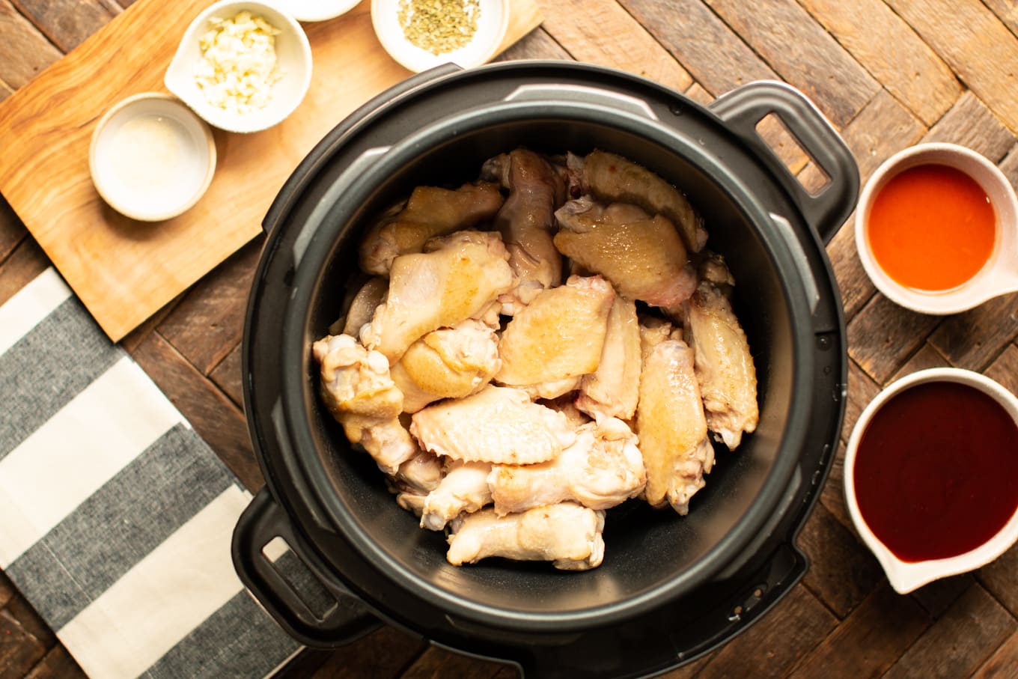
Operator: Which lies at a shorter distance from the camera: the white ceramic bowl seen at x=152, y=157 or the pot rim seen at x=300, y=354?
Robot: pot rim
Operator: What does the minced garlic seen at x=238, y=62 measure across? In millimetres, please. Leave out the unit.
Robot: 39
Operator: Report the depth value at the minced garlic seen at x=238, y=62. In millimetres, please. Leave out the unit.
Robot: 602
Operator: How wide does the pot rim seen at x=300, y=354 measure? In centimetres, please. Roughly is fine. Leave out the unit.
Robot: 22
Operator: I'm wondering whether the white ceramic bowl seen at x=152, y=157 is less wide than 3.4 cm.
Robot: No
